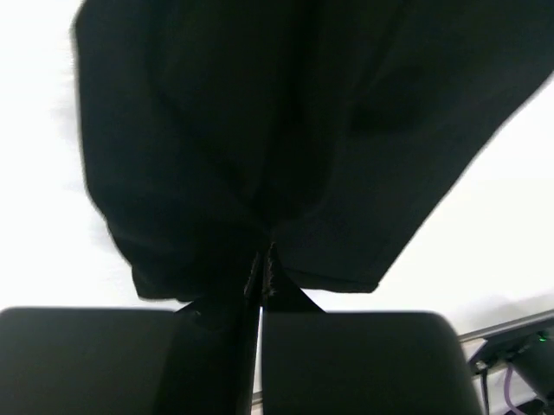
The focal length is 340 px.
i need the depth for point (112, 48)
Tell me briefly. Depth: 10.9 centimeters.
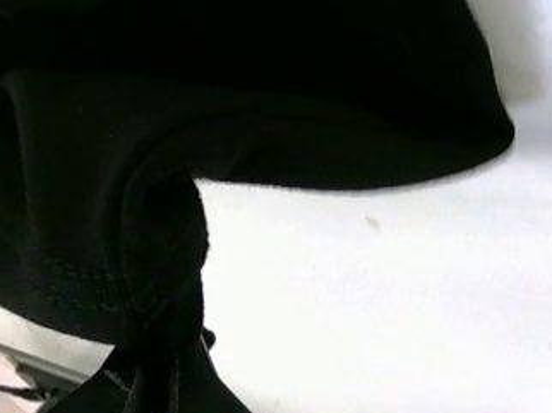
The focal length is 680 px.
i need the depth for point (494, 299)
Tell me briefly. Depth: 21.2 centimeters.
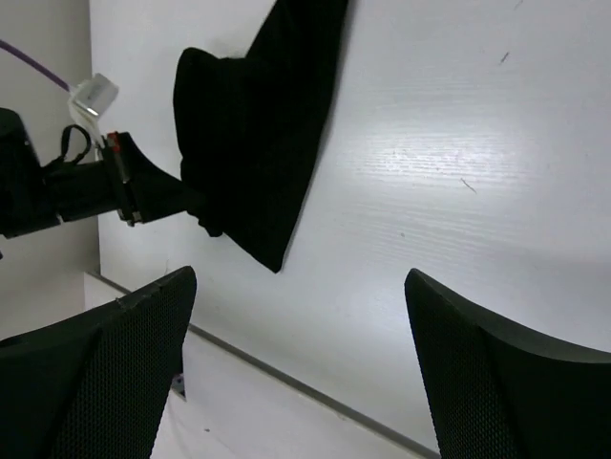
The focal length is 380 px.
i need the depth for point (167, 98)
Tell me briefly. Depth: 56.5 centimeters.
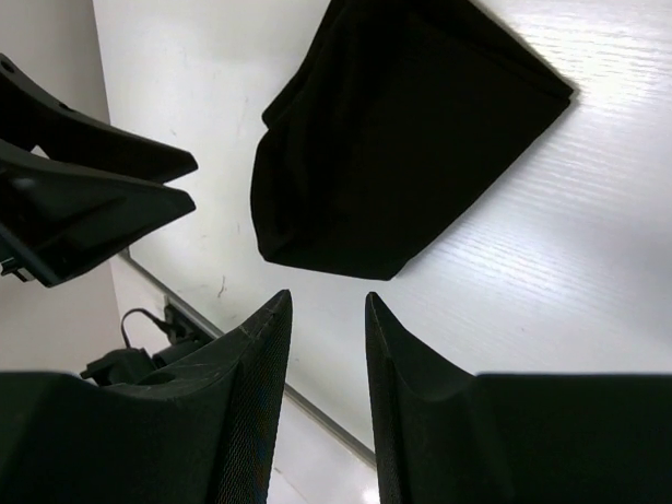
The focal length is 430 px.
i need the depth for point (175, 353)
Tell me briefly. Depth: 57.4 centimeters.
